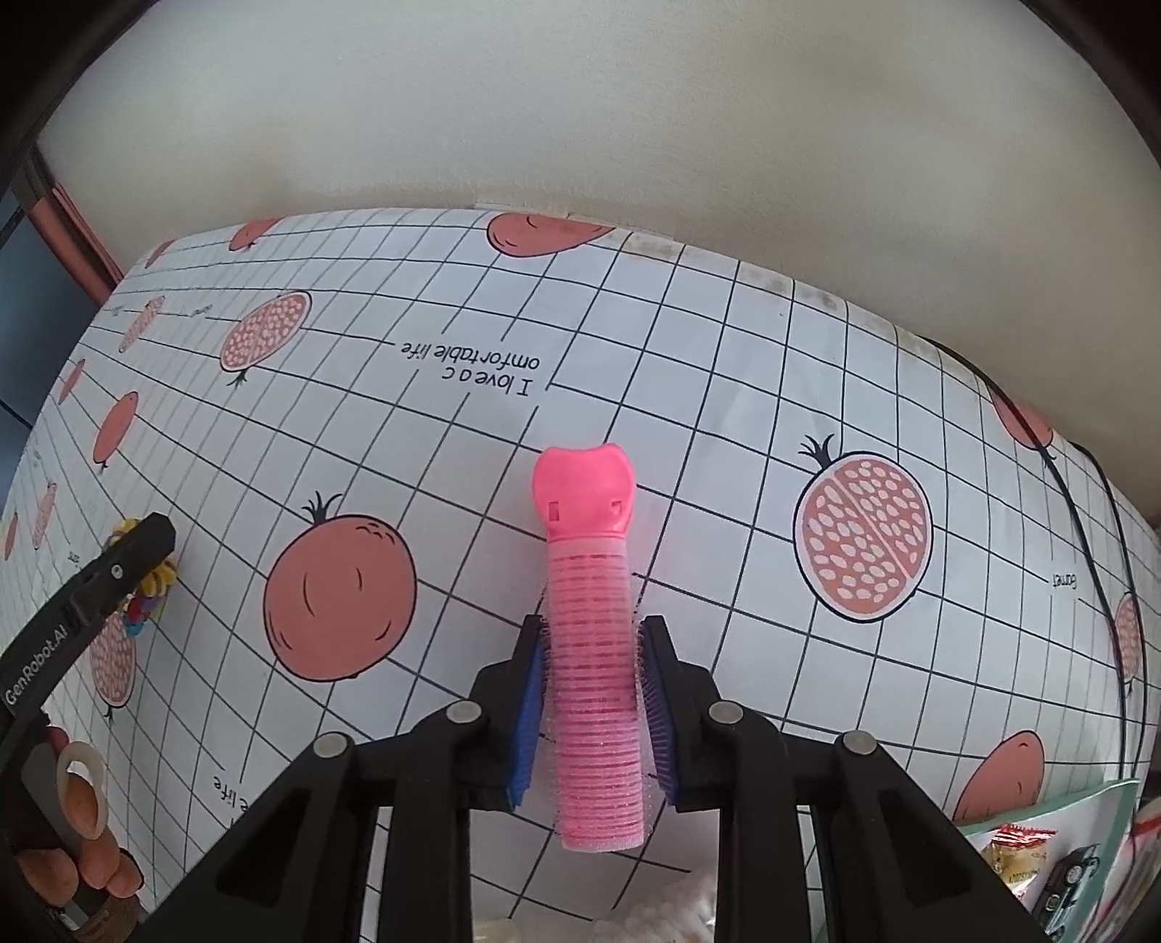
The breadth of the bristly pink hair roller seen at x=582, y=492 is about 0.02 metres.
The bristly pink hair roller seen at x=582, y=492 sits 0.12 metres from the camera.
